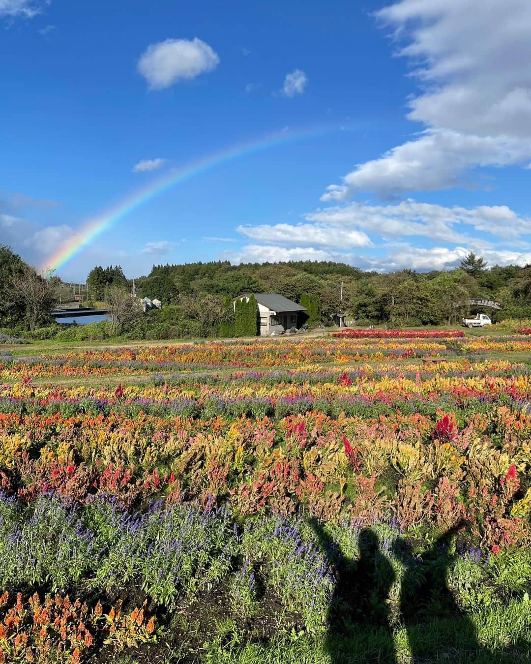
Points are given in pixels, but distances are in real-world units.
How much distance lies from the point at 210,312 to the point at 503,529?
35169 millimetres

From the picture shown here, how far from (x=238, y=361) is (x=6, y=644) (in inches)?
633

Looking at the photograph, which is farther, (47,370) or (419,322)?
(419,322)

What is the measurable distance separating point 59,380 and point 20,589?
12654 millimetres

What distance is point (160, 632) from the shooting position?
301cm

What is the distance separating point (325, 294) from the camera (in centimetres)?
5944

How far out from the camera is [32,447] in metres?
6.22

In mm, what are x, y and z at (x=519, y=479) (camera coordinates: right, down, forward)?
(3268, 1901, 5383)

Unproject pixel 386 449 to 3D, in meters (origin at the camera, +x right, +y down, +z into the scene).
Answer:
(1.71, 1.66, 5.91)

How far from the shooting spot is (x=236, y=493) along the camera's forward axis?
5039mm

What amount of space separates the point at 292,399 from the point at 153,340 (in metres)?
26.9

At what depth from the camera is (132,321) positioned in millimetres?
37938

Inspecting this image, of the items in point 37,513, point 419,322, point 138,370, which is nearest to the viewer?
point 37,513

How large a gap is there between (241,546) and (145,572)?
877 millimetres

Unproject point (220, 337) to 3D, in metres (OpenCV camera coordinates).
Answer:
(-4.03, 0.51, 37.50)

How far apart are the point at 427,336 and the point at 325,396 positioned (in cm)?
2295

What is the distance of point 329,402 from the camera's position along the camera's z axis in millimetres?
9000

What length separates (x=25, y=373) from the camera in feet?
49.5

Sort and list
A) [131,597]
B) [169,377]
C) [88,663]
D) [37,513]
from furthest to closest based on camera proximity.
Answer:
[169,377], [37,513], [131,597], [88,663]

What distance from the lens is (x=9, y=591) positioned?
3.26 m

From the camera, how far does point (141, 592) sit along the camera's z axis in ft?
11.1

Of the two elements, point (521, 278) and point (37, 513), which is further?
point (521, 278)

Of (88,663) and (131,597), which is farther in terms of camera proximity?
(131,597)
